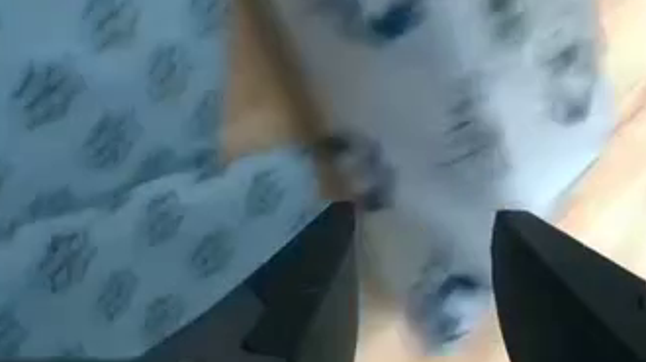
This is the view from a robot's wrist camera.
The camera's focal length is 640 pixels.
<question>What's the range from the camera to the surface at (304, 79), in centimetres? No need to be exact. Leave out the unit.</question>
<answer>17</answer>
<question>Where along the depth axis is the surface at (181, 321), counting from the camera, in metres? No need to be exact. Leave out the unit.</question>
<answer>0.13</answer>
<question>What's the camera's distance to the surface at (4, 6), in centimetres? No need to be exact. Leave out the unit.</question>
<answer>10</answer>
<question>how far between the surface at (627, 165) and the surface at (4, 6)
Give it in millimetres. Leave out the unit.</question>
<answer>271</answer>
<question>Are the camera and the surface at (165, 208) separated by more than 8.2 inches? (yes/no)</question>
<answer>no</answer>
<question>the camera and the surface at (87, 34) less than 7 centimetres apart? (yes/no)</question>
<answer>no</answer>
